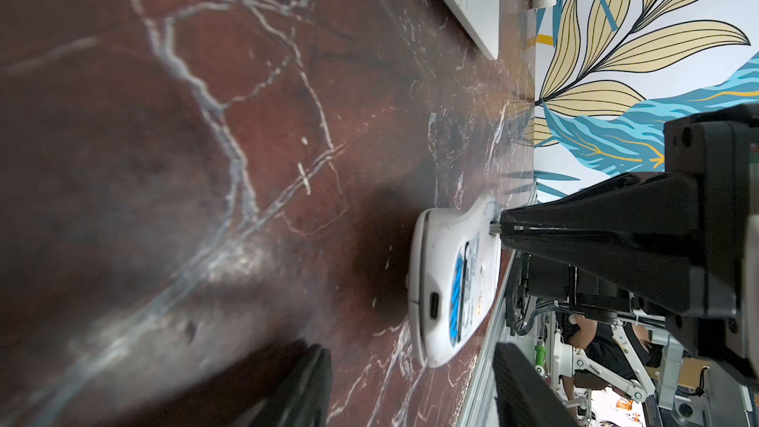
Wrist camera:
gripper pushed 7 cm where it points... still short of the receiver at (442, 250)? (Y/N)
N.
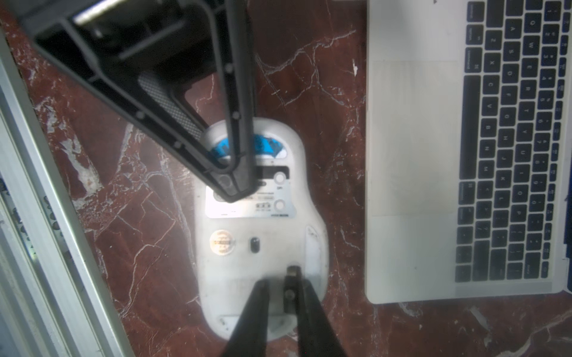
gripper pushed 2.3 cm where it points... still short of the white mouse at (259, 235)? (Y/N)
N.
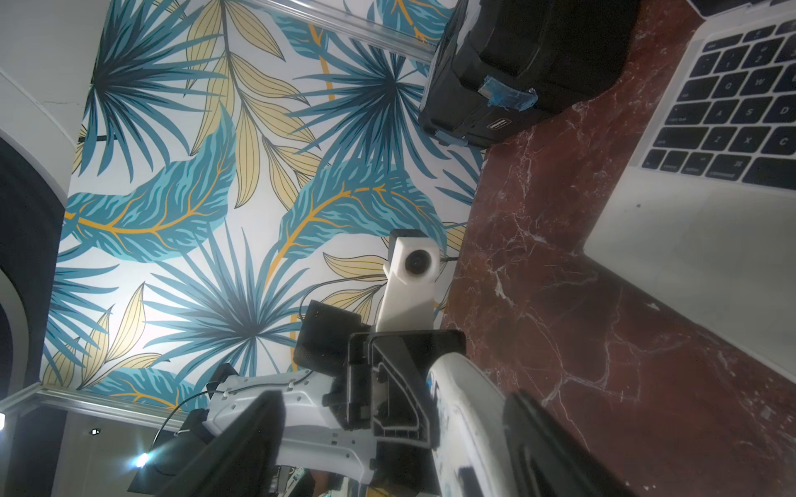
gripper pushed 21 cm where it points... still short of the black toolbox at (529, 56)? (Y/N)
Y.
